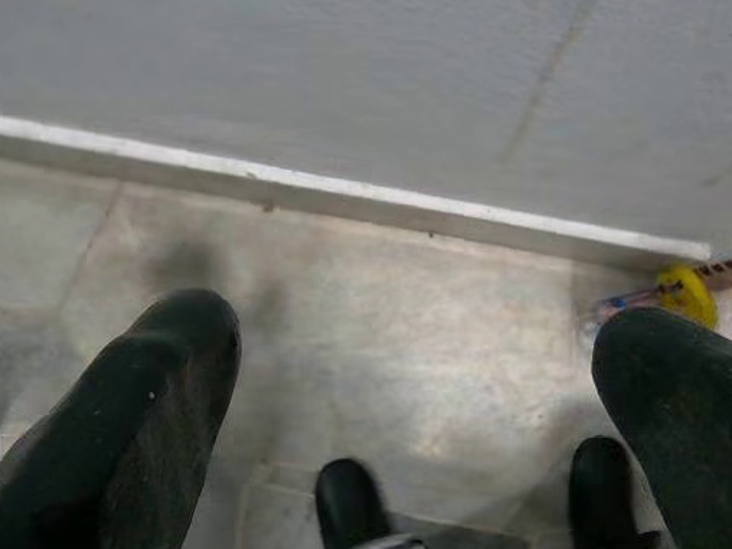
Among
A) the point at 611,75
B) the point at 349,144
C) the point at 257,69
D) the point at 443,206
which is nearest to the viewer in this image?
the point at 611,75

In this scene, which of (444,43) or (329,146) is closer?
(444,43)

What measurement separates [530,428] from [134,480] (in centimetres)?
67.1

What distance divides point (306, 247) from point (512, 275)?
9.92 inches

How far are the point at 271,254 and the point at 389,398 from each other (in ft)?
0.722

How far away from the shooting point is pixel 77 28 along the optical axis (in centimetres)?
43.2

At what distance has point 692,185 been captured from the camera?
49.1 cm

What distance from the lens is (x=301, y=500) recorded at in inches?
25.73

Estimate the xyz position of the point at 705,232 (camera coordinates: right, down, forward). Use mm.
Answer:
(348, -43, 593)

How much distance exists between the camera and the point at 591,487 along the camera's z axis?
644 mm

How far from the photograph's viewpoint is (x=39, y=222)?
70.8 centimetres

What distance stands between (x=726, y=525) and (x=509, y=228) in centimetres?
59.6

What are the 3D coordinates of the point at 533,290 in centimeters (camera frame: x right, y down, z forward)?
(20.5, 2.0, 71.1)

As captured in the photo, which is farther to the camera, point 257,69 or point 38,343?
point 38,343

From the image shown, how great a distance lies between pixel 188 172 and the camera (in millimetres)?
655

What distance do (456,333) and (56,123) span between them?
1.620ft

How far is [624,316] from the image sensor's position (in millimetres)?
97

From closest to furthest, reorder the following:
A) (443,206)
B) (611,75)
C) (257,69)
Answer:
(611,75) → (257,69) → (443,206)

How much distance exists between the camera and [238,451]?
66.3 centimetres

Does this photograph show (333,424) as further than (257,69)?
Yes

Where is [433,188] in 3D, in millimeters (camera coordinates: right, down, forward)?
(69, -88, 601)

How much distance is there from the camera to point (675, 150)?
1.453 feet

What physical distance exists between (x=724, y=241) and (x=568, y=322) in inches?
7.41
